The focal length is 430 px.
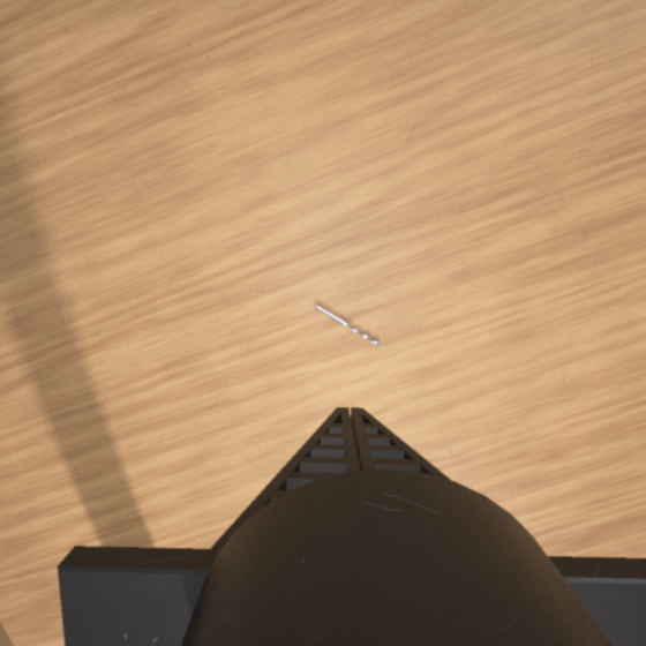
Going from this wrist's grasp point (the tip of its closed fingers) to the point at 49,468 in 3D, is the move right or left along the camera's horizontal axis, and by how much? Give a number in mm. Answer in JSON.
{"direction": "left", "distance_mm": 243}

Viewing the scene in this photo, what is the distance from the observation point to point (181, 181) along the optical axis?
12.51 inches

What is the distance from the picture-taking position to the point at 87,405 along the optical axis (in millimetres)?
354

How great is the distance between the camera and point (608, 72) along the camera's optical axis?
0.959 feet

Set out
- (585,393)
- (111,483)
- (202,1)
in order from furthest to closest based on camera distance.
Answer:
(111,483) → (585,393) → (202,1)

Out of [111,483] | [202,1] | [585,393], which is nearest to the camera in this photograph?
[202,1]

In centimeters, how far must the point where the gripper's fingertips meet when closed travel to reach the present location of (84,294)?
27.0

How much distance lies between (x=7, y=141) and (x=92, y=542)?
33.4 cm

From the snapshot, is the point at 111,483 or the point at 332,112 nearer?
the point at 332,112

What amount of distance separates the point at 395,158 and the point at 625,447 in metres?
0.288

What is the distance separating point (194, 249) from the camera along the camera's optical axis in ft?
1.072

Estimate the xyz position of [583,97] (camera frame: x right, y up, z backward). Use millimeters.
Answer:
(179, 155, -296)

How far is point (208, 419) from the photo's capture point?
351 millimetres

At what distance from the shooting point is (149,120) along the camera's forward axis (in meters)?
0.311

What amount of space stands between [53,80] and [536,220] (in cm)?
36.2

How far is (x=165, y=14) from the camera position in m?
0.298

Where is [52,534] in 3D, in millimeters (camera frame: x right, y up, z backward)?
(-237, -186, -378)

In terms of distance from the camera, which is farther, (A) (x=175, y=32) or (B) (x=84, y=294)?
(B) (x=84, y=294)

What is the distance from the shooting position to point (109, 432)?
35.7 cm

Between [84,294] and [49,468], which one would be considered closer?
[84,294]

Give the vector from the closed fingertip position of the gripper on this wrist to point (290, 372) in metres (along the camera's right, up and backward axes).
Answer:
(-0.036, -0.002, -0.180)

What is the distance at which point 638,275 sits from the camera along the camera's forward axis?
316 mm

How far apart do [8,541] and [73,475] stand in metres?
0.092

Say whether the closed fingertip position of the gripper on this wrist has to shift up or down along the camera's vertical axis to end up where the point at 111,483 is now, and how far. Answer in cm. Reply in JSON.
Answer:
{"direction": "down", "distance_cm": 10.0}

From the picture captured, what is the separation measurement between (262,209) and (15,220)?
0.190 meters

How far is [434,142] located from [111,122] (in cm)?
23.3

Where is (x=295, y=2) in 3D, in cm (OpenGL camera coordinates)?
(-1.8, 21.8, -29.3)
